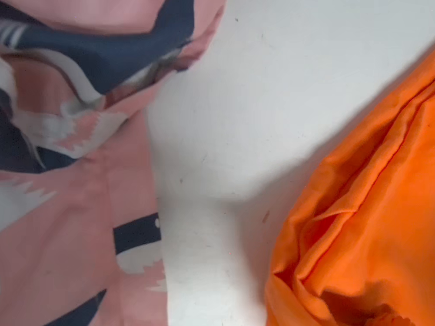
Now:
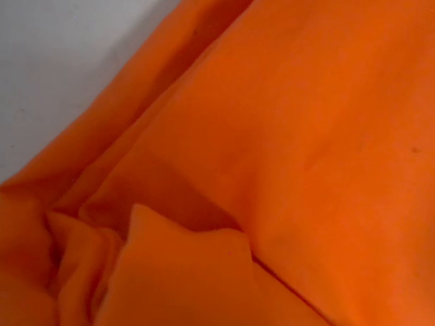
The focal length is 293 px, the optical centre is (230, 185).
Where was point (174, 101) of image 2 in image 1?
[308, 198]
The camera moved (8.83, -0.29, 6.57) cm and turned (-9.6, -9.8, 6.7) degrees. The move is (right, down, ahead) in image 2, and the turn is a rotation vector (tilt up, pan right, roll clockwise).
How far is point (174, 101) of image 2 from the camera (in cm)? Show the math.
Match in image 1: (308, 198)
Lens distortion: small, but non-square pixels can throw off triangulation
Depth ~ 9.0 cm
